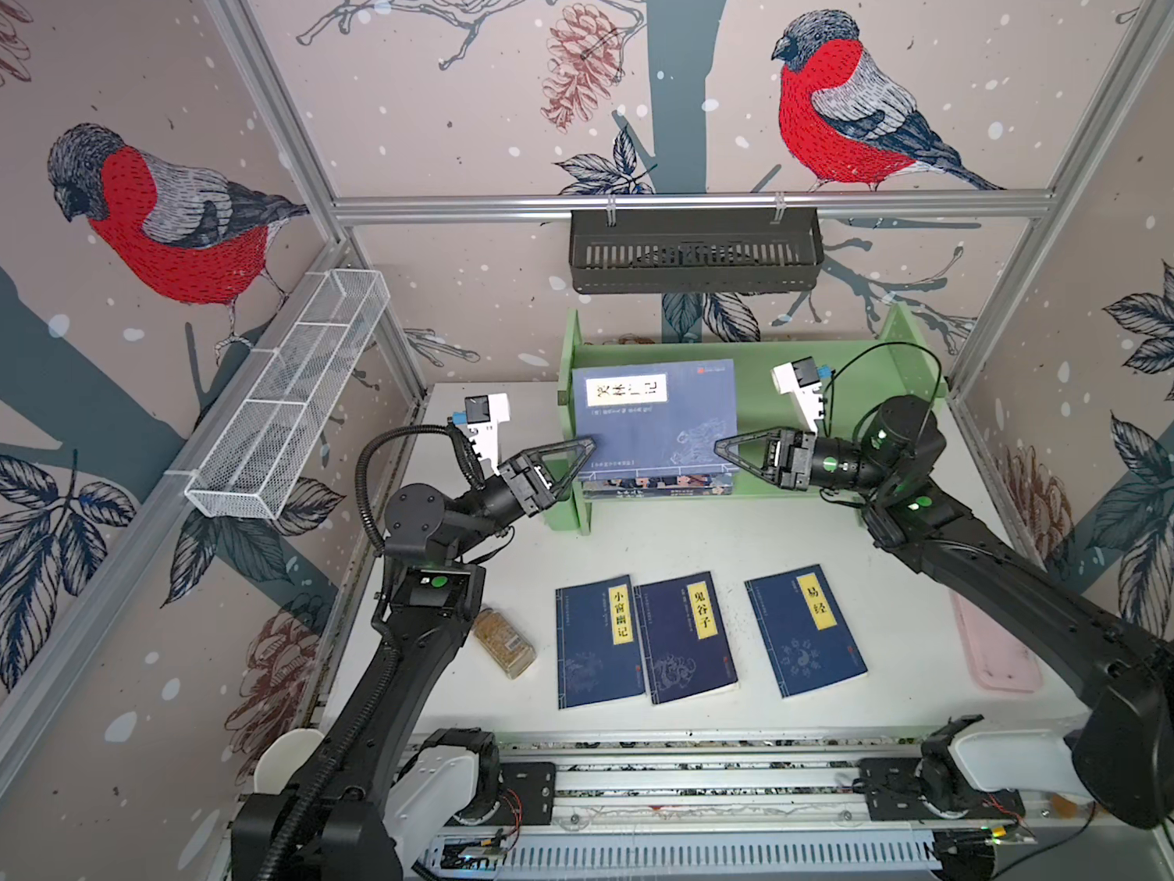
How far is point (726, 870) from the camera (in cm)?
69.5
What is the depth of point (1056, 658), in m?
0.527
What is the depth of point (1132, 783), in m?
0.417
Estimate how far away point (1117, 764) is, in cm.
42.4
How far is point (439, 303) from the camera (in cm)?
111.6
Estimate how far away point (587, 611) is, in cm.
90.2
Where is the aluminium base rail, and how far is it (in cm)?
(710, 800), 74.4 cm
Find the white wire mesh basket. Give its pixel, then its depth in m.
(287, 402), 0.782 m
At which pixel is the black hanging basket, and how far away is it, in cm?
(606, 255), 94.8 cm
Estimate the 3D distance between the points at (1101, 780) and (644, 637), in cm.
56.9
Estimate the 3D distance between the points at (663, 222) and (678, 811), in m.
0.866
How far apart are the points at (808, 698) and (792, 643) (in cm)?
7.9
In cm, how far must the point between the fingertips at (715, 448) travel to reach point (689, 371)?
9.3
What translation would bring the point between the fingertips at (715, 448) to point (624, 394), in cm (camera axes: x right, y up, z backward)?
-10.5, 6.3, -0.2
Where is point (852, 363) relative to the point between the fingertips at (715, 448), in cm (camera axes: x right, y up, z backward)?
14.7, 9.4, 2.7
